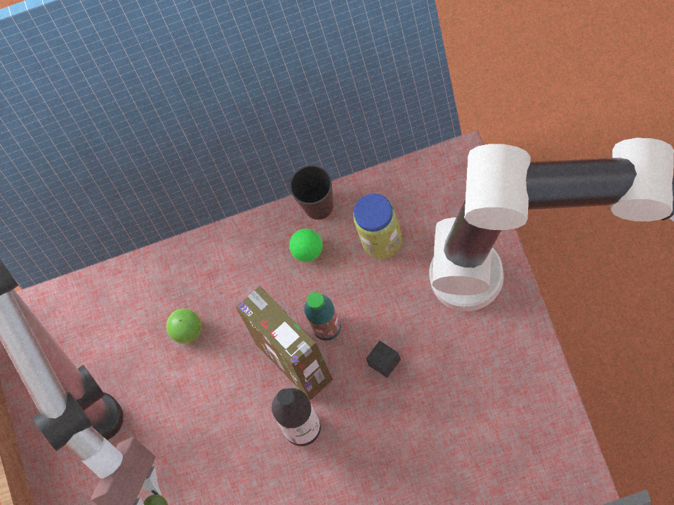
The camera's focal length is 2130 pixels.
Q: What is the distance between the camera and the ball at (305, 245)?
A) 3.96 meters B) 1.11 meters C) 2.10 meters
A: A)
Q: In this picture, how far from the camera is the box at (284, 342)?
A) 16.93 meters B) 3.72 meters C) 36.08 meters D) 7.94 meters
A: B)
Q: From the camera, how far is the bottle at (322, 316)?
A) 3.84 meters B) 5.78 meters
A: A)
